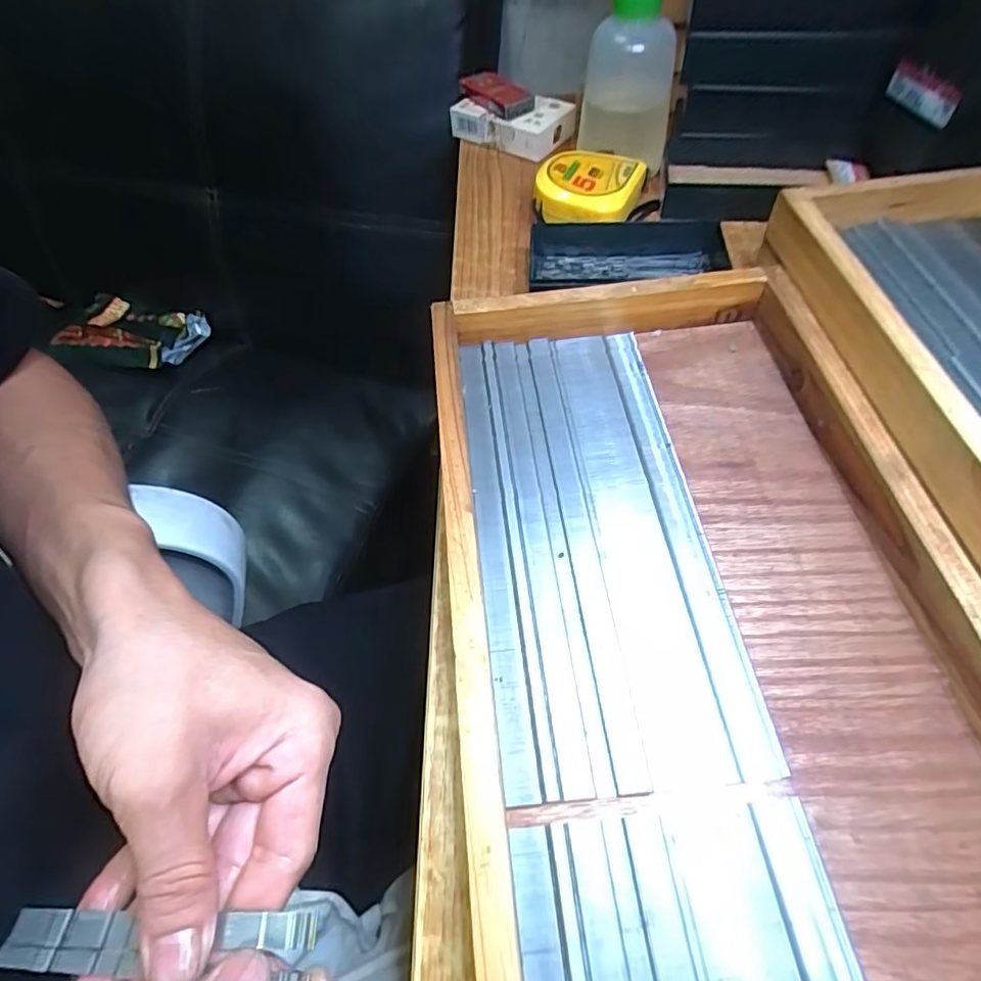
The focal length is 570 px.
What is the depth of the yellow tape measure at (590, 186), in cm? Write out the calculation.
Endpoints: (533, 186), (644, 186)
Actual span ≈ 7.6 cm
Span in pixels = 644 - 533 = 111 px
Depth = focal length × actual span / span in pixels = 570 × 7.6 / 111 = 39.0 cm
